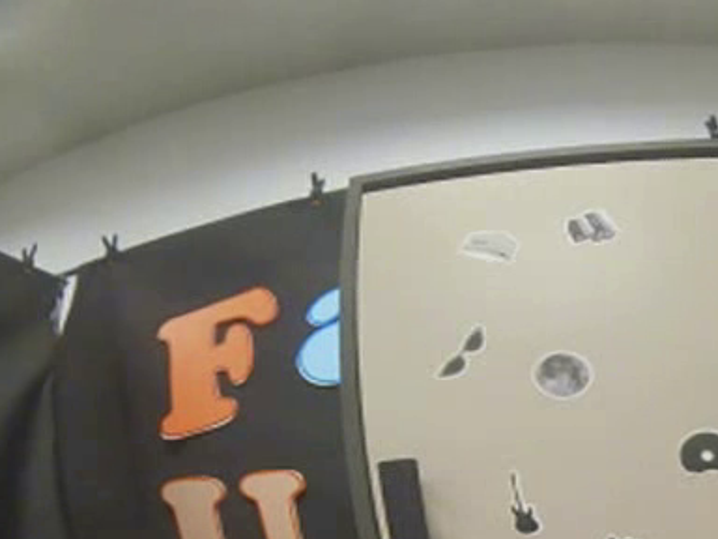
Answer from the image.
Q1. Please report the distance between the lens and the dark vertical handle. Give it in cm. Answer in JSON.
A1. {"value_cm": 42.0}

